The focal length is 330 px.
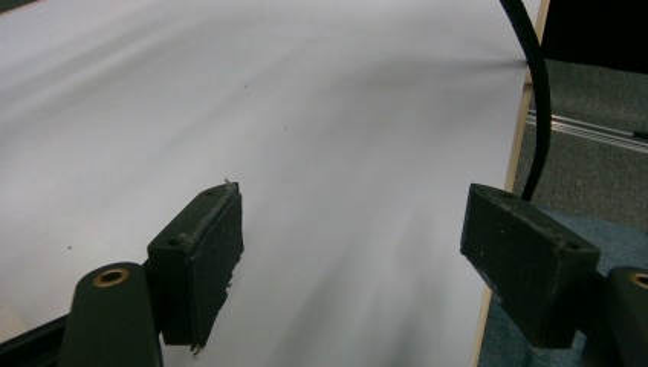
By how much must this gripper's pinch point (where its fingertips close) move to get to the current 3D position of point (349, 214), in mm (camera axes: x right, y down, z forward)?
(3, 8, 48)

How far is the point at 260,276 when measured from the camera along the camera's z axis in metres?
0.141

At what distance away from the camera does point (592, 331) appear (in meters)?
0.066

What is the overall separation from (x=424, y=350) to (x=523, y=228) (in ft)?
0.219

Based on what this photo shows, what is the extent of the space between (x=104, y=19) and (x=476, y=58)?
13.97 inches

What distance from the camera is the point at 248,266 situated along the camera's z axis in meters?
0.144

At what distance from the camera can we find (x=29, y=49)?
0.960ft

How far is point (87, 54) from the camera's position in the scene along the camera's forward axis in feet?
0.928

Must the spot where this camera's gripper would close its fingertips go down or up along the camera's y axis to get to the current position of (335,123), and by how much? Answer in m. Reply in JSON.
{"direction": "up", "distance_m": 0.046}

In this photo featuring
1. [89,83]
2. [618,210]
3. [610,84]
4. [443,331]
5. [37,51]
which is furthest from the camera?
[610,84]

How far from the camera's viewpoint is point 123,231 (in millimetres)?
159

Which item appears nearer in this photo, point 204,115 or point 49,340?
point 49,340

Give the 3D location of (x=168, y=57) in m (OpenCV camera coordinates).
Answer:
(-0.129, -0.105, 0.274)

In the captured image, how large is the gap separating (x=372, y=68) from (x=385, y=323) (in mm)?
188

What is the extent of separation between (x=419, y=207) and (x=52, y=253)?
174 millimetres

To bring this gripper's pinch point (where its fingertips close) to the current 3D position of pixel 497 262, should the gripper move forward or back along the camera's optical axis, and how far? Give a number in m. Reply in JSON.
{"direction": "back", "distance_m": 0.028}

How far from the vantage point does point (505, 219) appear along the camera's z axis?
8.3 cm

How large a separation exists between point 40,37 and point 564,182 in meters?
1.254

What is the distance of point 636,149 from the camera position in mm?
1113

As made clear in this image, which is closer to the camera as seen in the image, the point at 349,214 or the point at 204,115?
the point at 349,214

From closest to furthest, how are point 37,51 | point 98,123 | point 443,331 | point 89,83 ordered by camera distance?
point 443,331, point 98,123, point 89,83, point 37,51

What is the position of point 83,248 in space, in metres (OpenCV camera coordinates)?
(-0.112, 0.030, 0.153)

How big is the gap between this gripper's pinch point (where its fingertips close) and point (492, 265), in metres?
0.046

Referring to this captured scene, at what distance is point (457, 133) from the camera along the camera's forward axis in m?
0.198

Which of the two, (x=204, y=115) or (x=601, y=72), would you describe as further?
(x=601, y=72)

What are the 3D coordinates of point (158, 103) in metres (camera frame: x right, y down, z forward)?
(-0.115, -0.056, 0.230)

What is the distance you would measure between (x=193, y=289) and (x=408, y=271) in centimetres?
9.8
